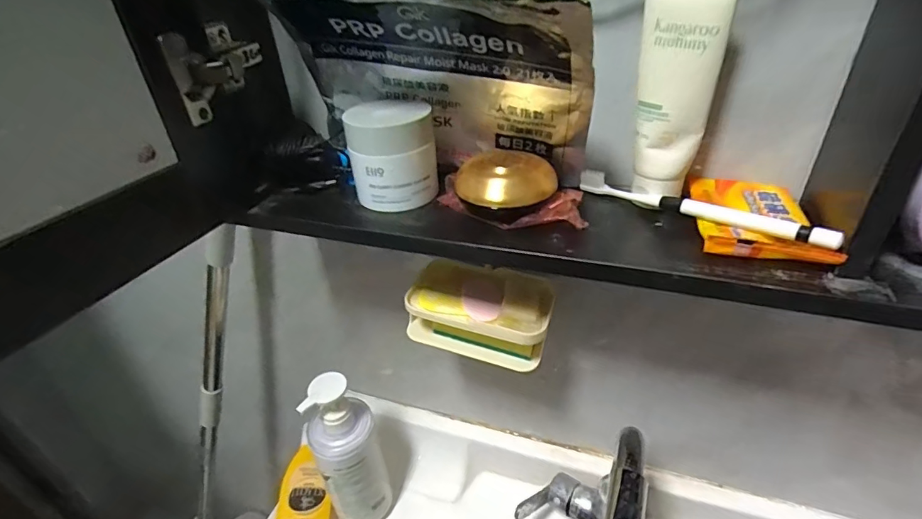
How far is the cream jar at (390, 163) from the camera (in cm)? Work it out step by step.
Endpoints: (390, 100), (390, 212)
True size ≈ 9.5 cm
Apparent size = 212 − 100 = 112 px
Focal length ≈ 470 px
Depth = focal length × true size ÷ apparent size = 470 × 9.5 ÷ 112 = 39.9 cm
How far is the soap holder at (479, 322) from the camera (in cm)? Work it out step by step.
Endpoints: (406, 292), (548, 331)
True size ≈ 14.3 cm
Apparent size = √((548 − 406)² + (331 − 292)²) = 147 px
Depth = focal length × true size ÷ apparent size = 470 × 14.3 ÷ 147 = 45.7 cm
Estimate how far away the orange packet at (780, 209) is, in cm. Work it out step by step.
Endpoints: (702, 244), (847, 257)
True size ≈ 10.1 cm
Apparent size = √((847 − 702)² + (257 − 244)²) = 146 px
Depth = focal length × true size ÷ apparent size = 470 × 10.1 ÷ 146 = 32.5 cm
